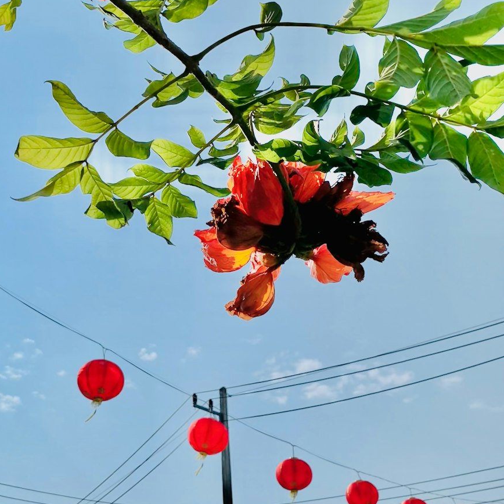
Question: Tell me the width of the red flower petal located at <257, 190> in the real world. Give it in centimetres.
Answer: A grasp on the red flower petal located at <257, 190> requires a jaw opening of about 5.0 centimeters.

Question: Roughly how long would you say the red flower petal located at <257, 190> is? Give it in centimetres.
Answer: The longest side of the red flower petal located at <257, 190> is approximately 8.8 centimeters.

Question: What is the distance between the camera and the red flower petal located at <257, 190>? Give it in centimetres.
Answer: The range from the camera to the red flower petal located at <257, 190> is 96.6 centimeters.

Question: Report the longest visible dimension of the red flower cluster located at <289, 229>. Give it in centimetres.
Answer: Measured end to end, the red flower cluster located at <289, 229> is approximately 22.7 centimeters.

